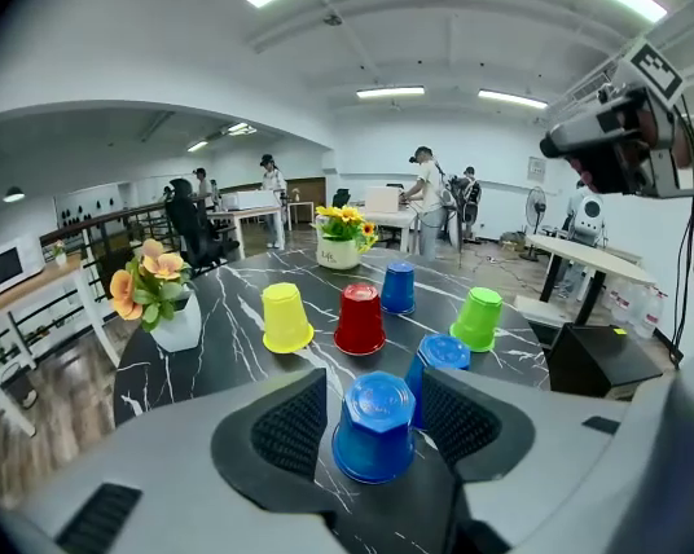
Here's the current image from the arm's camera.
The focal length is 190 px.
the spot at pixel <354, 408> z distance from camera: 113 millimetres
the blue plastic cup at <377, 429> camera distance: 99 millimetres
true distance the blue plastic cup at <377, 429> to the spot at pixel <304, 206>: 6226 millimetres
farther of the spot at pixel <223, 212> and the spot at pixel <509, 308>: the spot at pixel <223, 212>
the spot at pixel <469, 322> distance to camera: 254 millimetres
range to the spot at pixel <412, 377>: 166 millimetres
